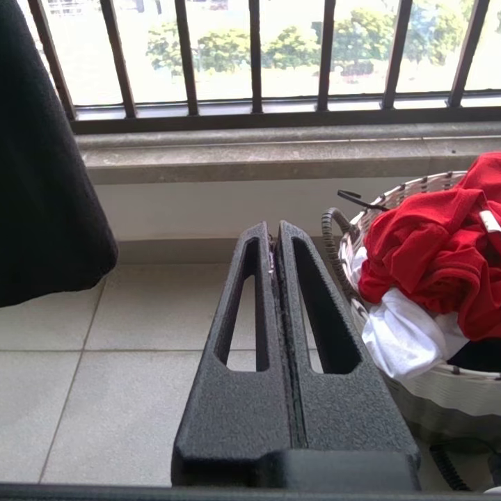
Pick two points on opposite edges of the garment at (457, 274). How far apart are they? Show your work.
True size ≈ 16.5 cm
Edge pixels: (439, 191), (472, 340)
Size in pixels = √((472 − 439)² + (340 − 191)²) = 153 px
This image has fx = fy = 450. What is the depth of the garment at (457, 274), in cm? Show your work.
Distance from the camera = focal length × true size / size in pixels = 450 × 16.5 / 153 = 48.5 cm
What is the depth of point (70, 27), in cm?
84.7
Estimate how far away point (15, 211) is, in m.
0.286
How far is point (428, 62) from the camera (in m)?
0.866
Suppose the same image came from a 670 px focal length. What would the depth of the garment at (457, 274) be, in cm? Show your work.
Distance from the camera = focal length × true size / size in pixels = 670 × 16.5 / 153 = 72.3 cm
